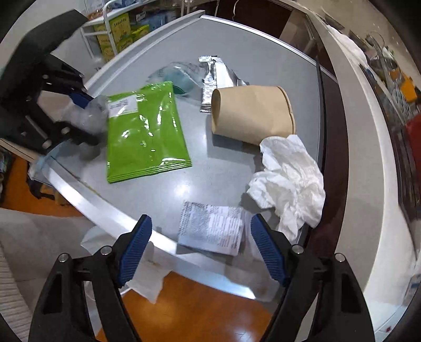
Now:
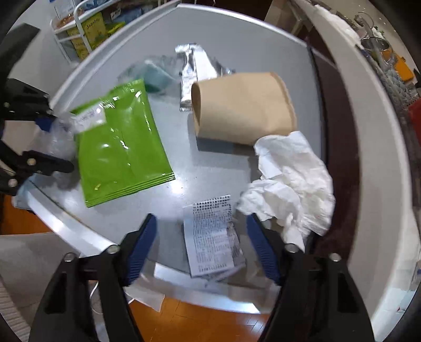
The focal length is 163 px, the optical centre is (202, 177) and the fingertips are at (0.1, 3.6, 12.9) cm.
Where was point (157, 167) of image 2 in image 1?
[177, 154]
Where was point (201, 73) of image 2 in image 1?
[220, 82]
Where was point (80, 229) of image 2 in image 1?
[97, 202]
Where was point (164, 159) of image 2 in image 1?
[184, 149]
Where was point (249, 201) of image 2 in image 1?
[254, 187]
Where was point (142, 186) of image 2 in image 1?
[162, 169]
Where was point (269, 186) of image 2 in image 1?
[271, 177]
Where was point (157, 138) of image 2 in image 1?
[180, 131]
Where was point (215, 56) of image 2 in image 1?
[233, 69]
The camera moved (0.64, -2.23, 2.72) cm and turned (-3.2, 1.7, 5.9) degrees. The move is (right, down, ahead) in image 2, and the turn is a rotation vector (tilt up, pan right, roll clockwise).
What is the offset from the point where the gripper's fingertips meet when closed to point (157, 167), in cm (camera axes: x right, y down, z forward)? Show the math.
Match in image 1: (177, 154)
Lens distortion: small
With the camera's turn undone = (177, 154) rotated by (3.2, -1.7, -5.9) degrees = (169, 147)
Shift in y = 147 − 167 = -20 px
Pixels from centre = 147 − 177 = -30 px
Depth = (focal length × move down − pixels from centre × move ahead) ÷ shift = (163 × (-2.23) − (-30) × 2.72) ÷ (-20) = (-363.49 − (-81.6)) ÷ (-20) = -281.89 ÷ (-20) = 14.1 cm
Right of the camera = (x − centre x) × depth ÷ focal length = (157 − 202) × 14.1 ÷ 163 = -3.9 cm
Down from the camera = (y − centre y) × depth ÷ focal length = (167 − 177) × 14.1 ÷ 163 = -0.9 cm
From the fingertips = (right, down, depth) − fingertips = (-3.9, -0.9, 14.1) − (0.1, 3.6, 12.9) = (-4.0, -4.5, 1.2) cm
Between the fingers? no
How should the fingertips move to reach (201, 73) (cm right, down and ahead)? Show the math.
Match in image 1: (220, 82)
Lens distortion: too large to triangulate
Estimated depth ≈ 16.8 cm
Right of the camera ≈ -0.1 cm
Down from the camera ≈ -12.6 cm
From the fingertips = (right, down, depth) − fingertips = (-0.1, -12.6, 16.8) − (0.1, 3.6, 12.9) = (-0.2, -16.2, 3.9) cm
Between the fingers? no
